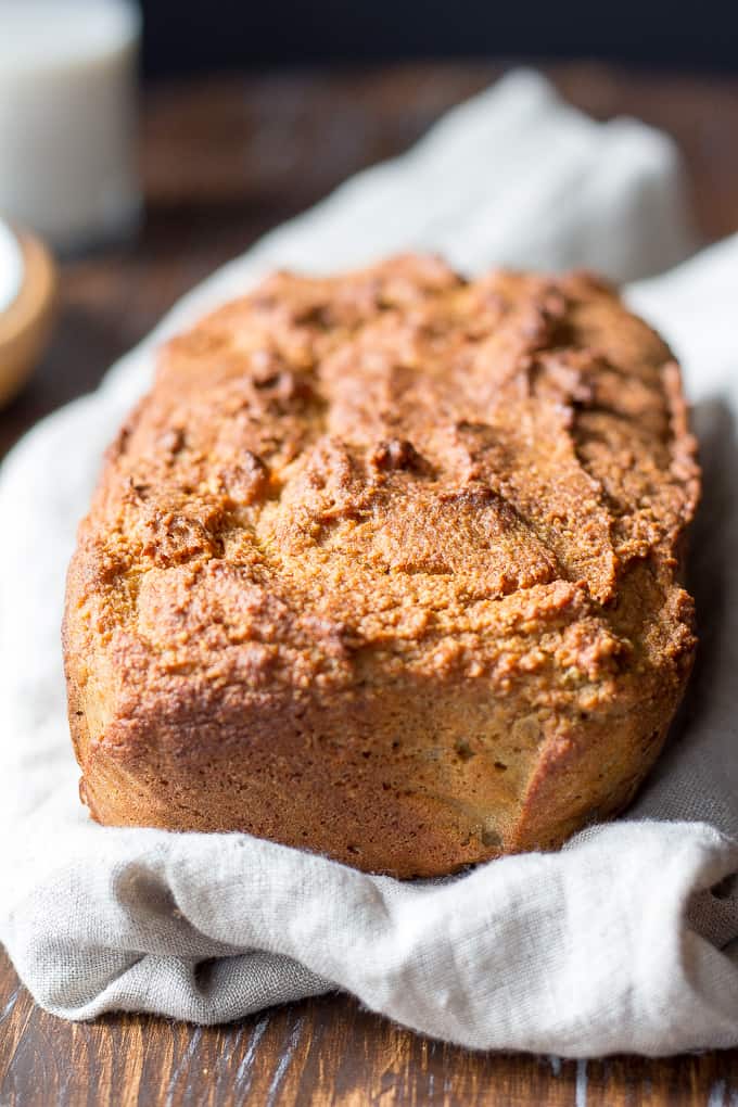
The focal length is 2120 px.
Edge to edge, how wide is the loaf of bread? Answer: 0.126 m.
please estimate depth for the loaf of bread Answer: 0.422 m.
